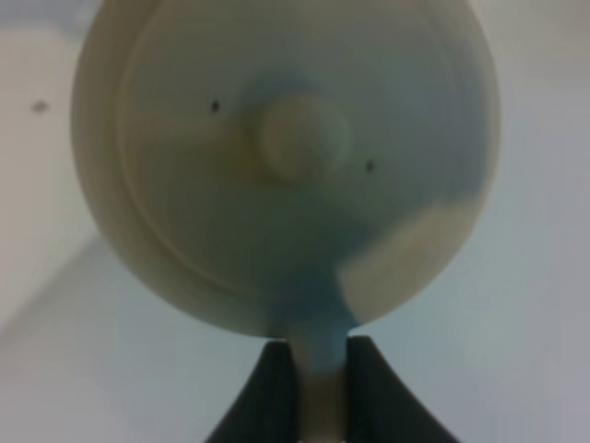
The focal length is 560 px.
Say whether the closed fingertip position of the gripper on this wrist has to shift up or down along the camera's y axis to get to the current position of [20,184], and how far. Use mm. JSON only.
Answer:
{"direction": "up", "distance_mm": 50}

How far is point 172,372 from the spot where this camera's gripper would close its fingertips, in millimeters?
421

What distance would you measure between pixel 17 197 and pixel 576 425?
1.536 feet

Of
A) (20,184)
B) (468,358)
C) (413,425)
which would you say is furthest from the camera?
(468,358)

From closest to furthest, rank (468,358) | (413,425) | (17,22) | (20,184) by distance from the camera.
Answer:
(413,425)
(17,22)
(20,184)
(468,358)

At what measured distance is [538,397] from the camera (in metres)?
0.481

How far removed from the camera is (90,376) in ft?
1.704

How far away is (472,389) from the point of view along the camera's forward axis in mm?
484

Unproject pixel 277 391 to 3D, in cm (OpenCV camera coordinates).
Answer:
(-0.3, 2.8, 9.3)

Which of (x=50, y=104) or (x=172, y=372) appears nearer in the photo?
(x=50, y=104)

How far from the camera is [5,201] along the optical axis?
0.305 m

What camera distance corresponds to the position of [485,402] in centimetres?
48.5

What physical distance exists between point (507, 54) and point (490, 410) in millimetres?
303

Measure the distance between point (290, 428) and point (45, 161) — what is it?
0.810 ft

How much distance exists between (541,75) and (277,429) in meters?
0.321

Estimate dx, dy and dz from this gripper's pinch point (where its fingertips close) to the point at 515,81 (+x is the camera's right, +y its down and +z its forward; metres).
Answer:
(0.131, -0.116, 0.225)

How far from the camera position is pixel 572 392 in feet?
1.566

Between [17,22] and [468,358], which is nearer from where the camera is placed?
[17,22]

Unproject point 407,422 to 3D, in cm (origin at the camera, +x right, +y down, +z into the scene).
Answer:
(1.6, 2.9, 8.3)

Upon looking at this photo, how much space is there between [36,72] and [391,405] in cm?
20.3

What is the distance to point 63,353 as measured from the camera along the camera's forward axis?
0.524 meters

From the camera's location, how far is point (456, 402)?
1.607 feet

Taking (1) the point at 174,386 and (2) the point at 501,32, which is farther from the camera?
(1) the point at 174,386

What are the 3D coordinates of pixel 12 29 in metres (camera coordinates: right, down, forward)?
(-0.099, -0.067, 0.197)

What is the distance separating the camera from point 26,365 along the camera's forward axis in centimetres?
53.0

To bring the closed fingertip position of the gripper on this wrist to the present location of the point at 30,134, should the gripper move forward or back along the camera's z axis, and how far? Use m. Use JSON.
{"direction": "forward", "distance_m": 0.143}

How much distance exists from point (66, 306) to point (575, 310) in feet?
1.439
